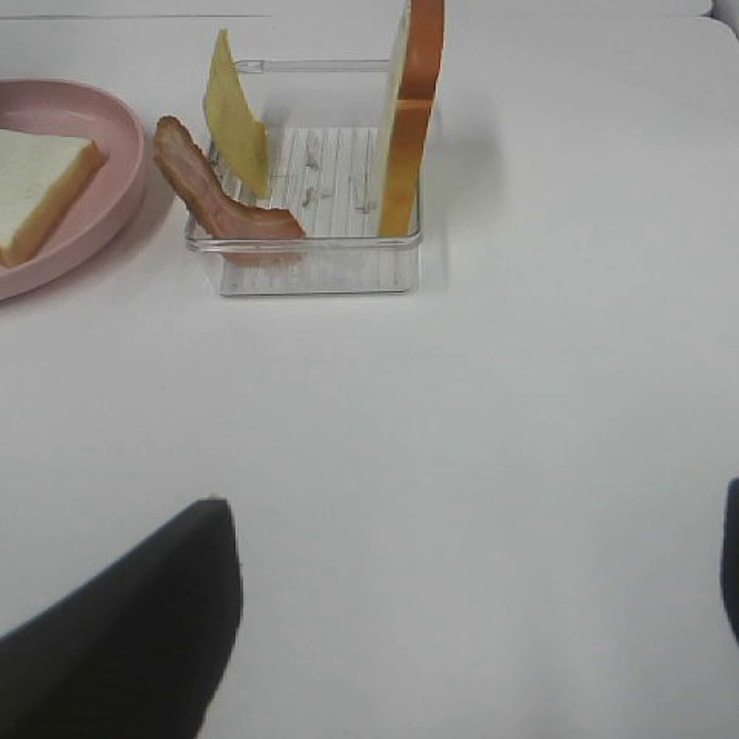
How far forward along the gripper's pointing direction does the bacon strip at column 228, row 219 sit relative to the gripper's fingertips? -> About 34.4 cm
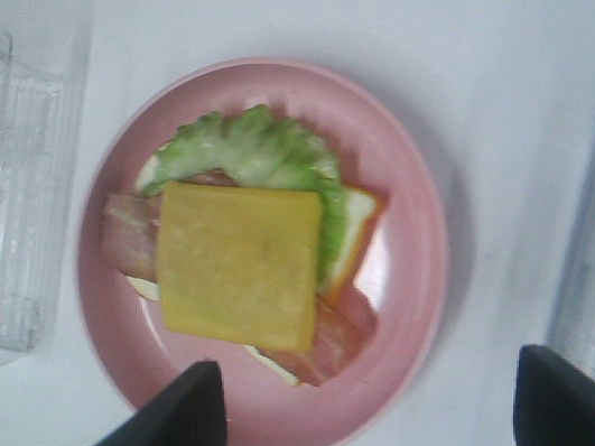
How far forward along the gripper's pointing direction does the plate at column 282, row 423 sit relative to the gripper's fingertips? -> About 15.2 cm
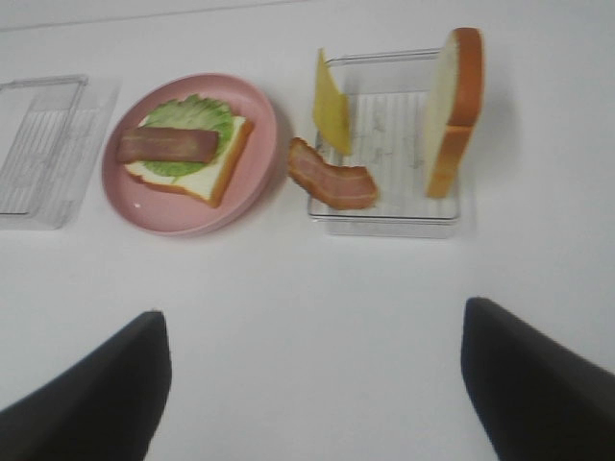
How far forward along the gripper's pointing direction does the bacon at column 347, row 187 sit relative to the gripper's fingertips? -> About 34.9 cm
